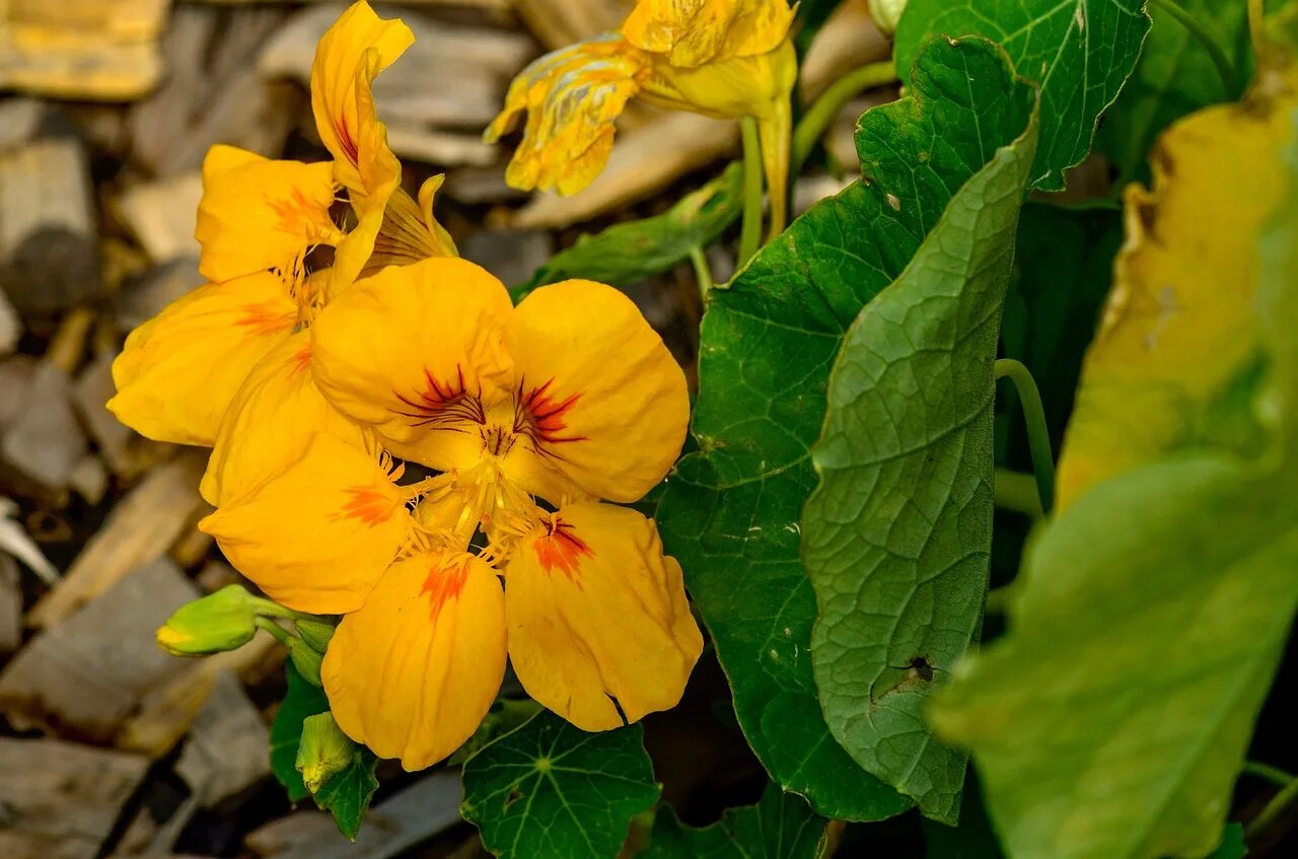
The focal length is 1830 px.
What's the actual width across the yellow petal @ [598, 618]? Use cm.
I'd say 2.1 centimeters.
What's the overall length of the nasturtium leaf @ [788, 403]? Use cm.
Roughly 8.6 centimeters.
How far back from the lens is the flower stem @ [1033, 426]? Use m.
It's about 0.214 meters away.
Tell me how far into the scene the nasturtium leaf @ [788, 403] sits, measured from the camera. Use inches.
Roughly 8.5 inches.
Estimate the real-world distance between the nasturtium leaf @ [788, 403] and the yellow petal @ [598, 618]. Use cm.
The distance is about 3.4 centimeters.
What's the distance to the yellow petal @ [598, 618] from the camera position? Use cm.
Its depth is about 20.9 centimeters.
